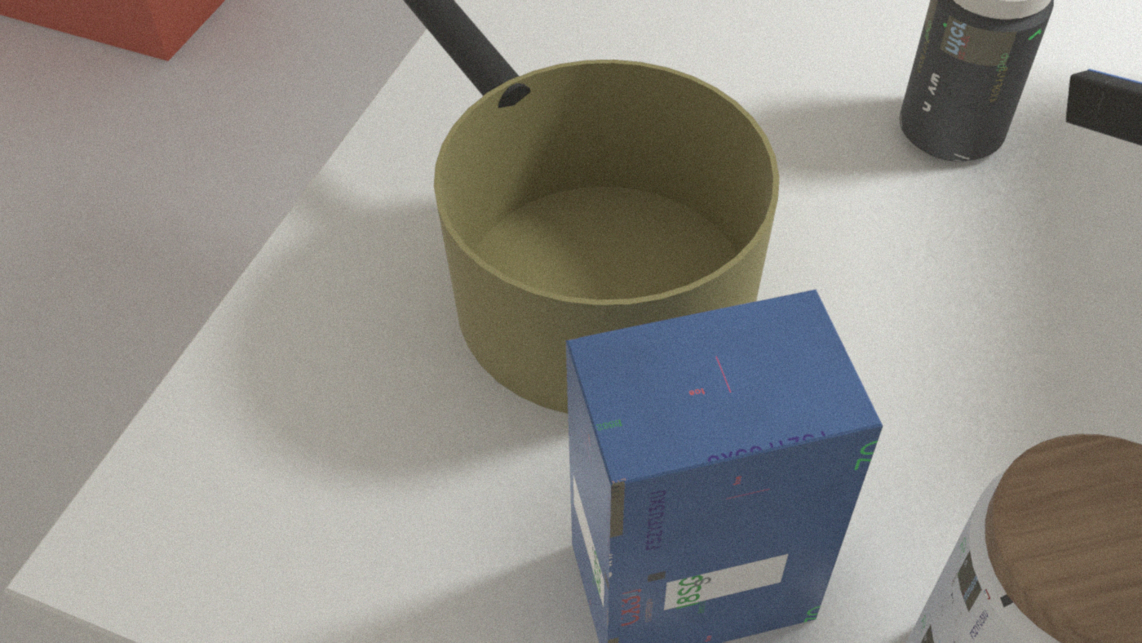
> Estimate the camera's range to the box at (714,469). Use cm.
41.0 centimetres
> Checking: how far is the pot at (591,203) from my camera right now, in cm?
69.9 centimetres
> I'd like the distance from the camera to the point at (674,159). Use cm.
67.6 centimetres
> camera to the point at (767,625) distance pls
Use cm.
53.2 centimetres
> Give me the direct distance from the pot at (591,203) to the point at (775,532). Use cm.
29.1 centimetres
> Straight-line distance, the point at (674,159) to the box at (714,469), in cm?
30.3 centimetres
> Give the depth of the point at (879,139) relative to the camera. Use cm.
73.5 centimetres
